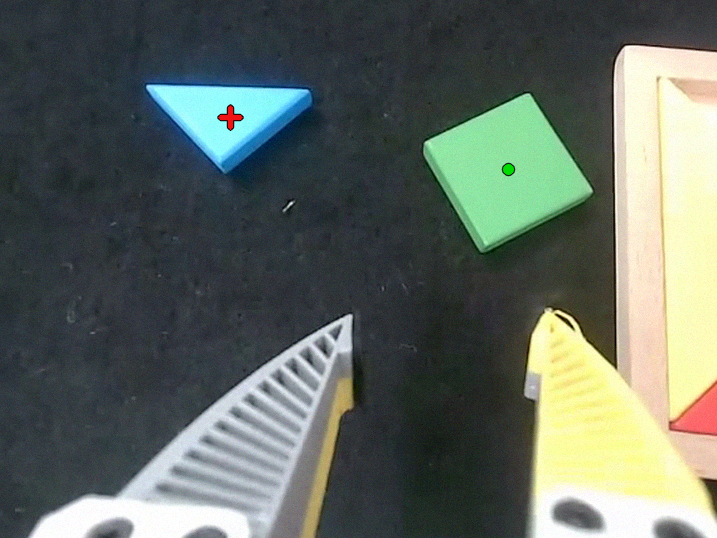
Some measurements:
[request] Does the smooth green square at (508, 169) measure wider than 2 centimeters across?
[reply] yes
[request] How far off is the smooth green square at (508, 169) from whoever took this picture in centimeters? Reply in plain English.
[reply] Maybe 15.9 centimeters.
